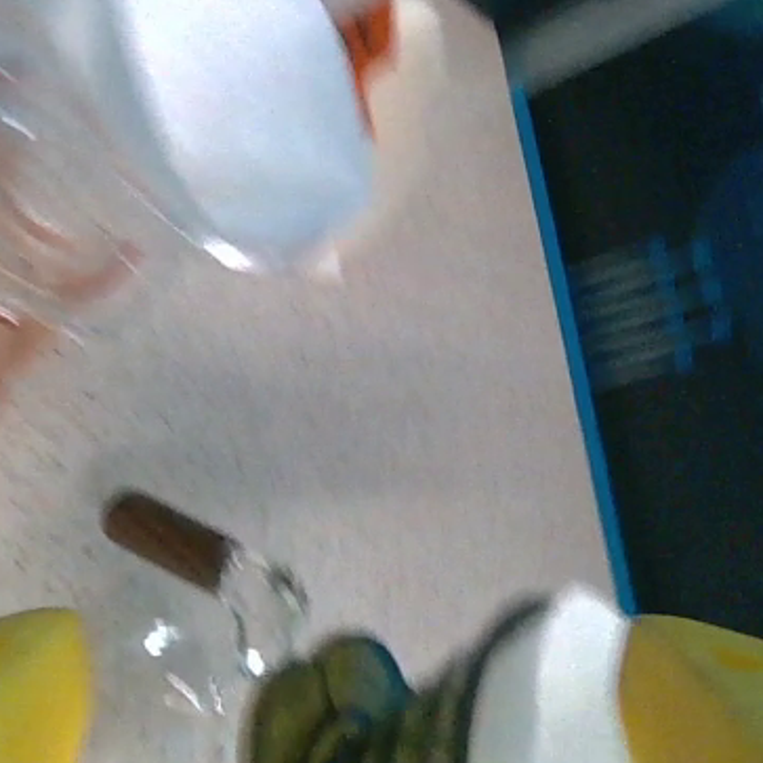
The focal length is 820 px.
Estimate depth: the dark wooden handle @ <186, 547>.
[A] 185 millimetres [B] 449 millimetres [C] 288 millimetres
[C] 288 millimetres
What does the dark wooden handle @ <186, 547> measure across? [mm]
21 millimetres.
